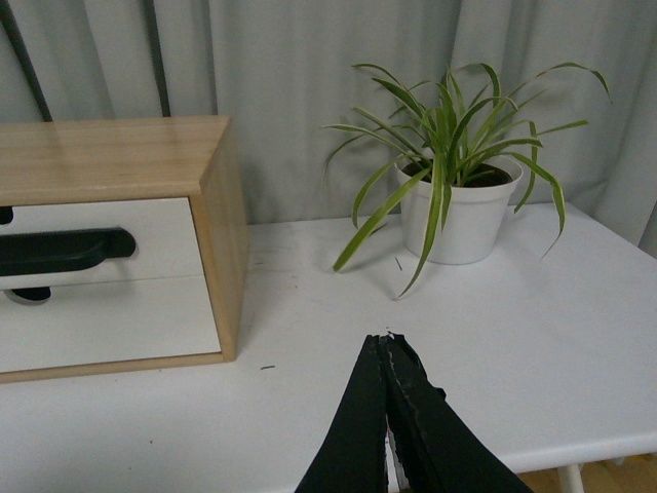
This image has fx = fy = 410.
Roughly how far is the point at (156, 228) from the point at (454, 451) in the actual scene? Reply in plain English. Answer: Taking depth into account, the point at (156, 228) and the point at (454, 451) are 13.3in apart.
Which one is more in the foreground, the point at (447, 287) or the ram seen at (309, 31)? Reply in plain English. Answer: I can't spot any ram.
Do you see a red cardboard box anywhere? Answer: nope
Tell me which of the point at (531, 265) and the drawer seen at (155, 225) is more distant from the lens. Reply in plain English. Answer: Between the point at (531, 265) and the drawer seen at (155, 225), the more distant from the lens is the point at (531, 265).
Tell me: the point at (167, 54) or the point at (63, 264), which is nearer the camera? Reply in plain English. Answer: The nearer to the camera, of the point at (167, 54) and the point at (63, 264), is the point at (63, 264).
